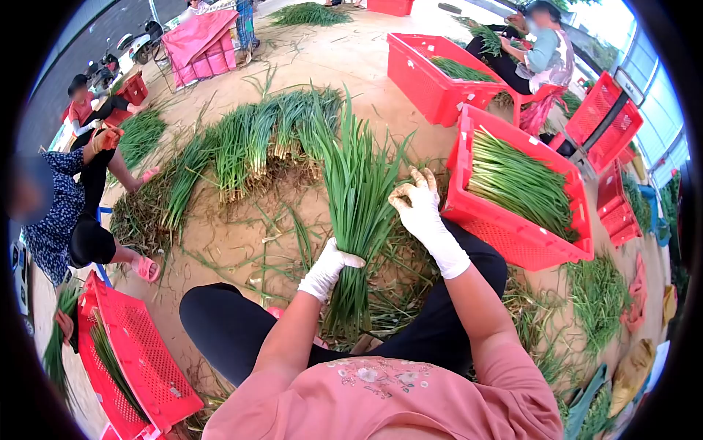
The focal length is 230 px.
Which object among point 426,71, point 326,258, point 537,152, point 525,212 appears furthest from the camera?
point 426,71

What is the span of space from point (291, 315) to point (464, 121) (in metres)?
0.724

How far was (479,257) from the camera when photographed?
0.417 m

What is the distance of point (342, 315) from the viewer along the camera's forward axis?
0.481m

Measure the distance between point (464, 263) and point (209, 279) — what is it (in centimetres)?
81.0

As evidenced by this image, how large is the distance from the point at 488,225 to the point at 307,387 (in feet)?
2.079

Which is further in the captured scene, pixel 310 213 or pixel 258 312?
pixel 310 213

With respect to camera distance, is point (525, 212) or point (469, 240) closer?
point (469, 240)

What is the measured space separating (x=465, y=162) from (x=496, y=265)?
28.6cm

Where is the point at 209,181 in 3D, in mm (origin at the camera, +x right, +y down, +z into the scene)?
(-614, -157, 818)

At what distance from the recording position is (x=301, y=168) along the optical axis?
0.868 m

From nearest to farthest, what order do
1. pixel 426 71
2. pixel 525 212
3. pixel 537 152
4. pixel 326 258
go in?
pixel 326 258, pixel 525 212, pixel 537 152, pixel 426 71

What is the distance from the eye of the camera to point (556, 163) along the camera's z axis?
66.2cm

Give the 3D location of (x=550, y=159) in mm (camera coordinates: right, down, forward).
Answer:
(841, -250, 654)

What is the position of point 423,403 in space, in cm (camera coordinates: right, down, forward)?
(8.3, 21.6, 18.8)

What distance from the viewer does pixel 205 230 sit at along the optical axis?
0.765 metres

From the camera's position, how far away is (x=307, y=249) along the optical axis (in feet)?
2.442

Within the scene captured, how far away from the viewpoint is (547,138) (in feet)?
3.317

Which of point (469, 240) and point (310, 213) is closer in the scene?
point (469, 240)

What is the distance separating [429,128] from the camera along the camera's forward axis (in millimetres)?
1033

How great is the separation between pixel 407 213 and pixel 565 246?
0.596 meters

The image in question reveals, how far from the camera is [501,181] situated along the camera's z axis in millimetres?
571

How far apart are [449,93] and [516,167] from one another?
449mm
